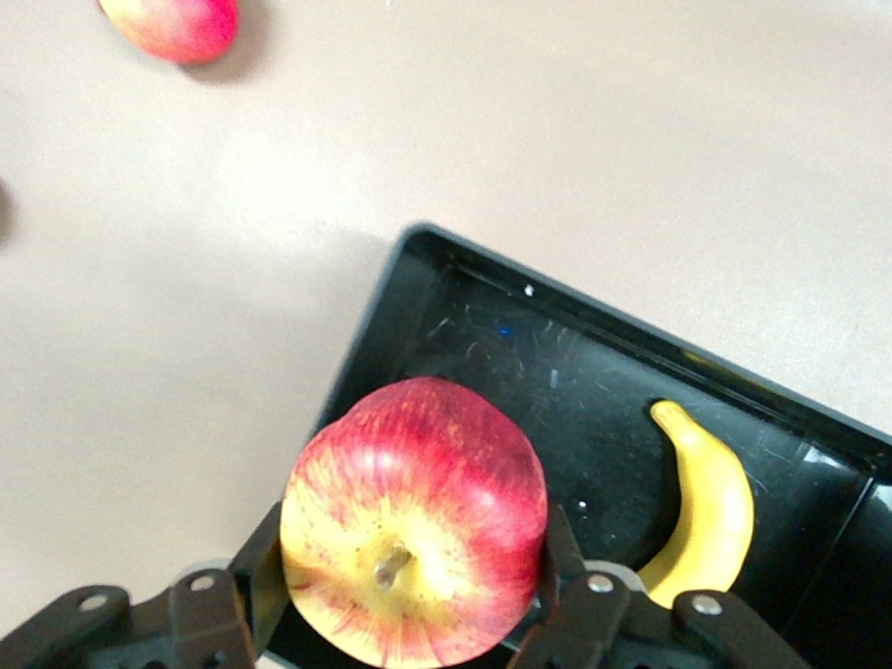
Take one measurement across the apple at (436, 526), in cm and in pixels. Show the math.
Actual size ≈ 6.3 cm
Opposite edges: (283, 505), (543, 541)
Apparent size = √((543 - 283)² + (541 - 505)²) = 262 px
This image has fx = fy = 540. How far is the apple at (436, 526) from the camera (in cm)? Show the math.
Distance = focal length × actual size / apparent size = 540 × 6.3 / 262 = 13.0 cm
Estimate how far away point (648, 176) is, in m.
0.338
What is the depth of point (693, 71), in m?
0.331
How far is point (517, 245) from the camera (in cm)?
35.2
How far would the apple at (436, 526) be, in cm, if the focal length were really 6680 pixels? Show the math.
Distance = focal length × actual size / apparent size = 6680 × 6.3 / 262 = 160.6 cm
